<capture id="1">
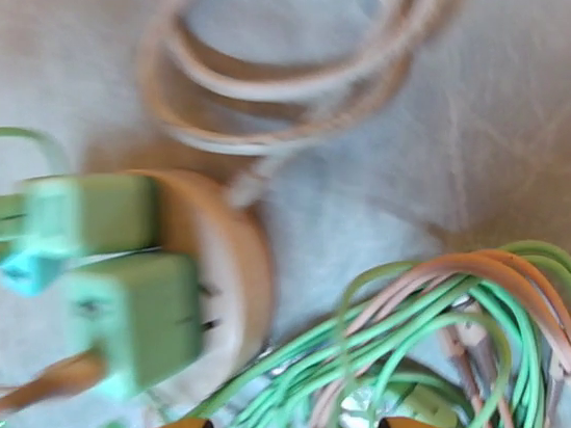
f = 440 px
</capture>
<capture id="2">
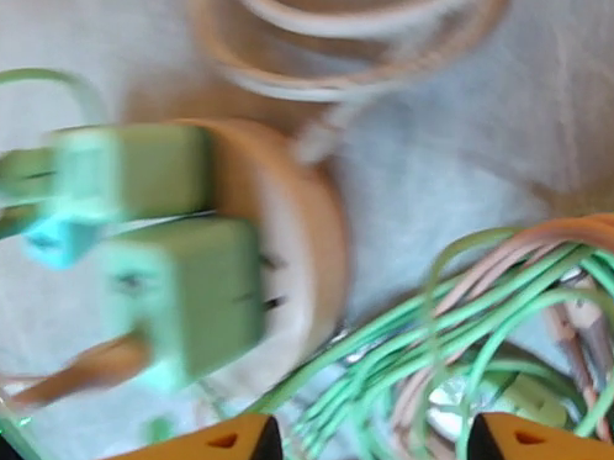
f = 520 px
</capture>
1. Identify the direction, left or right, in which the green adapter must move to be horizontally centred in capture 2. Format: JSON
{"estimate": "right"}
